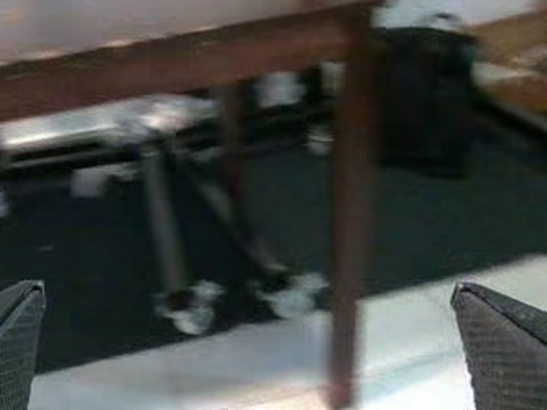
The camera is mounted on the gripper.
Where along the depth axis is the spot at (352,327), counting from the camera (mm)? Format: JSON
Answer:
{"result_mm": 966}
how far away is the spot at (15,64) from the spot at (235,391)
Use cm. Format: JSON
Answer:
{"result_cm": 66.2}
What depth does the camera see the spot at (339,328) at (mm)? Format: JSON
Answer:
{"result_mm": 967}
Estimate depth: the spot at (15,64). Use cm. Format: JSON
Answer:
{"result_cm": 64.6}
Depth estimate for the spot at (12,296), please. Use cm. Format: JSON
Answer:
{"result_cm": 10.0}
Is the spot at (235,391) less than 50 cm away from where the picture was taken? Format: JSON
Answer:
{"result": false}
